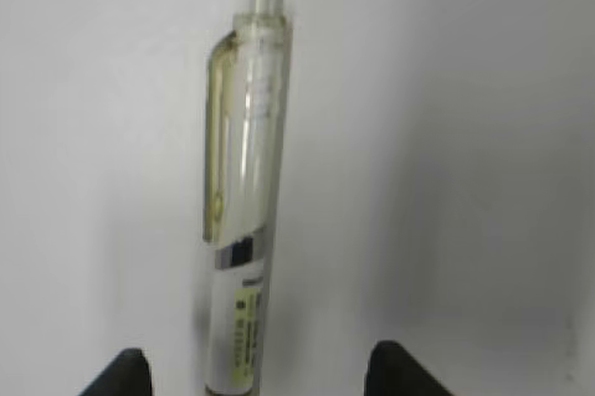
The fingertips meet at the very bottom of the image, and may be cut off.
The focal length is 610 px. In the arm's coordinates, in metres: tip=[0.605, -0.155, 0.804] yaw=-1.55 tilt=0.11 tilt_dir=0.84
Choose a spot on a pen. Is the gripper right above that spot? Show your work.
Pen: pixel (236, 320)
Going straight down, the gripper lands at: (265, 346)
Error right in the picture ≈ -0.006 m
Error up in the picture ≈ 0.006 m
Picture right, in the arm's axes = (cos(yaw), sin(yaw)) = (cos(-1.55), sin(-1.55)) = (0.021, -1.000)
Picture up, in the arm's axes = (-sin(yaw), cos(yaw)) = (1.000, 0.021)
Move = error right × picture right + error up × picture up = -0.006 × (0.021, -1.000) + 0.006 × (1.000, 0.021) = (0.006, 0.006) m
Goal = tip + move = (0.605, -0.155) + (0.006, 0.006) = (0.611, -0.149) m
Distance to move = √(0.006² + 0.006²) = 0.008 m
Lined up (within 0.02 m)? 0.008 < 0.02, so yes
